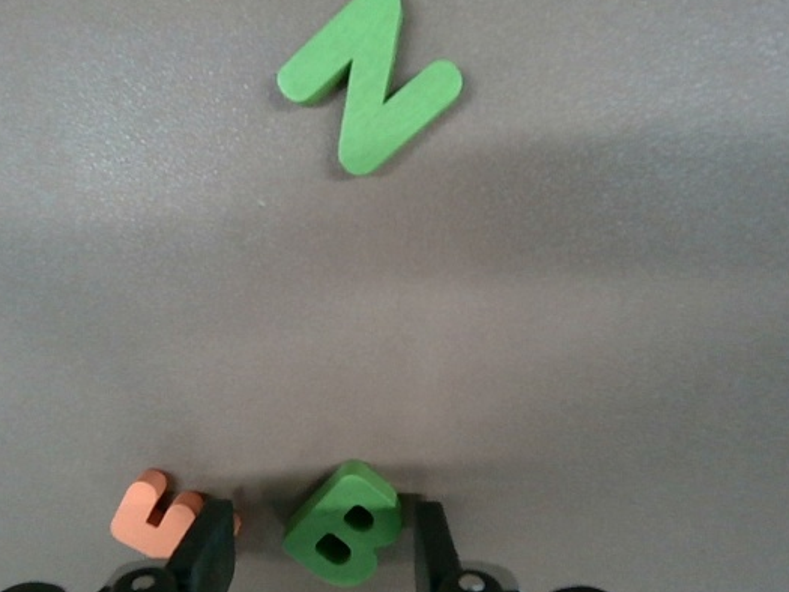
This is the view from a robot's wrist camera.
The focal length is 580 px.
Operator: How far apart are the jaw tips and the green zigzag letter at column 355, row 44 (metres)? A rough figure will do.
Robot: 0.13
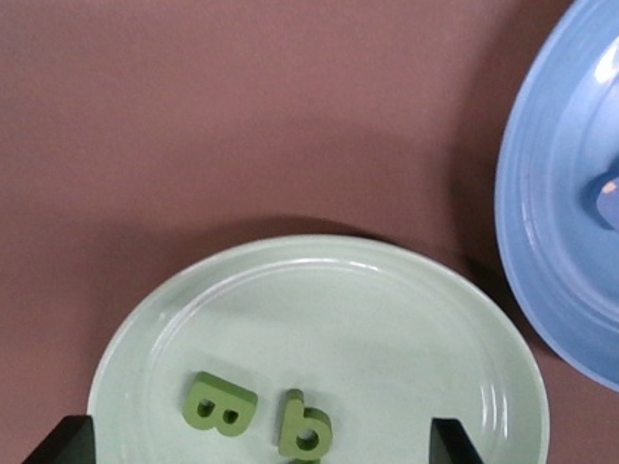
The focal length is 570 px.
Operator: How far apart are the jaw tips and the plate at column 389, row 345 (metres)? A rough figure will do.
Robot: 0.10
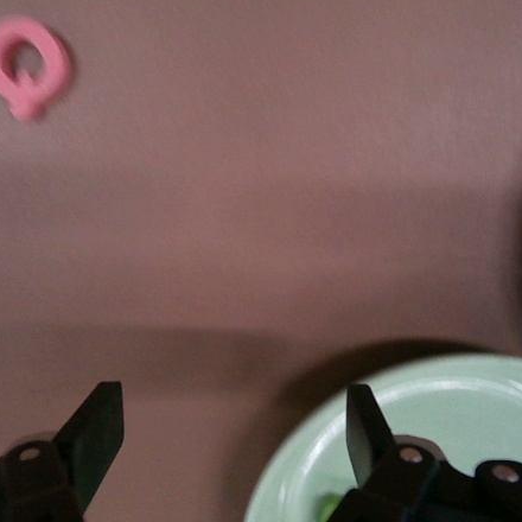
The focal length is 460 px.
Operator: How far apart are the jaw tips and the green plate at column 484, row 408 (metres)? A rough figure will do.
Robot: 0.13
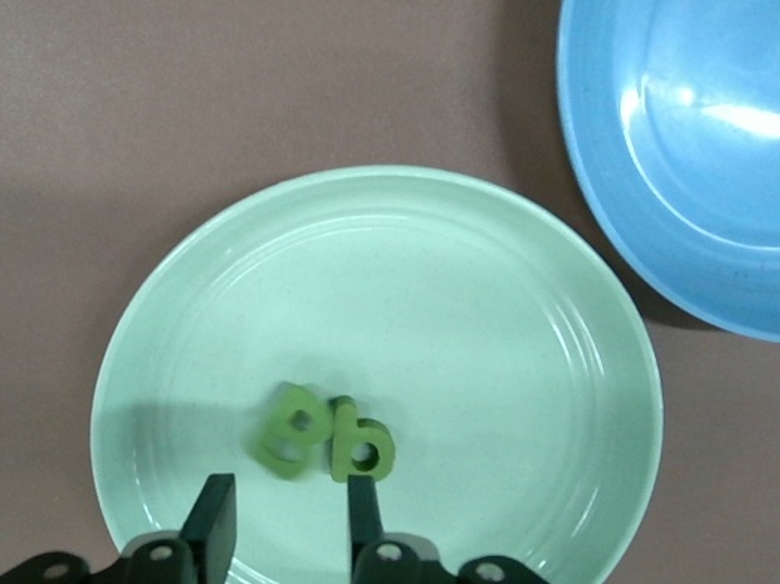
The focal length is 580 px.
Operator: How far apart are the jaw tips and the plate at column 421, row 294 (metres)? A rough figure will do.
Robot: 0.09
